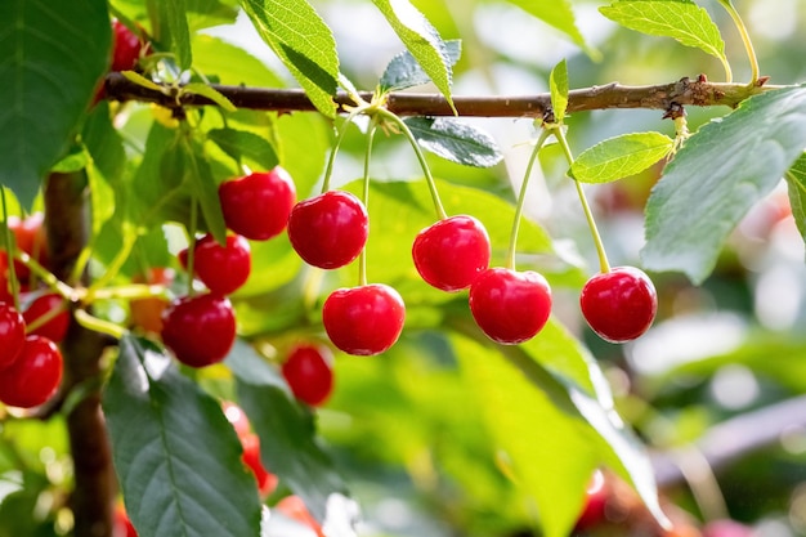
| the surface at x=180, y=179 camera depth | 46.3 cm |
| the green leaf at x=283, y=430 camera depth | 52.3 cm |
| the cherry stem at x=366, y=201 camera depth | 42.5 cm |
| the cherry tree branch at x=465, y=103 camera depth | 41.9 cm |
